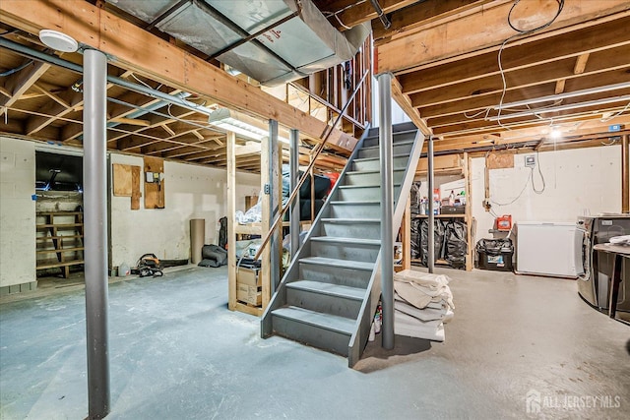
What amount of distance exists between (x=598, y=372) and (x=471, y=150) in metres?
4.62

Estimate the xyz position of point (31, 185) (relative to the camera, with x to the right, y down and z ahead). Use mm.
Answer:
(-4785, -416, 4789)

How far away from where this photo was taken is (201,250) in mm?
6844

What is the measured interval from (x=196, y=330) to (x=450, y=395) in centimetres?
238

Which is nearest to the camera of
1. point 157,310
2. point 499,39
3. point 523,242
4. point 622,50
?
point 499,39

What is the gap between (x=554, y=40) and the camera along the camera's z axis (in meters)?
2.51

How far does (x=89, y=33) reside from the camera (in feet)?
5.46

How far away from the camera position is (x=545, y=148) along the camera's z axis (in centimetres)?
551

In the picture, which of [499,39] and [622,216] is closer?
[499,39]

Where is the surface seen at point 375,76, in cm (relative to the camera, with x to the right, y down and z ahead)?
(56, -124, 262)

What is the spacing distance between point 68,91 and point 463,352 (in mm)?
5201

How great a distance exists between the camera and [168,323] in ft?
10.2

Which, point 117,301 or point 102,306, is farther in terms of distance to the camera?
point 117,301

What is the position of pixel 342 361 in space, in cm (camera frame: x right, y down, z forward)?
(22, 123, 229)

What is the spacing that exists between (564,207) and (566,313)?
3090 millimetres

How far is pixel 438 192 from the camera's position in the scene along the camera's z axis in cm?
637

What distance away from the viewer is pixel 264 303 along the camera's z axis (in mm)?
3305

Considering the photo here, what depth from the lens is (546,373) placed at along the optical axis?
209 cm

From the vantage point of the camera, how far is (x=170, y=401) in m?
1.83

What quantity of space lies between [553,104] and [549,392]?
11.7ft

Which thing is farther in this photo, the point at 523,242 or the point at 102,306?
the point at 523,242

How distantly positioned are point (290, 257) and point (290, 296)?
611 mm

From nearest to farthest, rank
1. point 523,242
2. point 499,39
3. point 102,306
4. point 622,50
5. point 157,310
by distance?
point 102,306, point 499,39, point 622,50, point 157,310, point 523,242
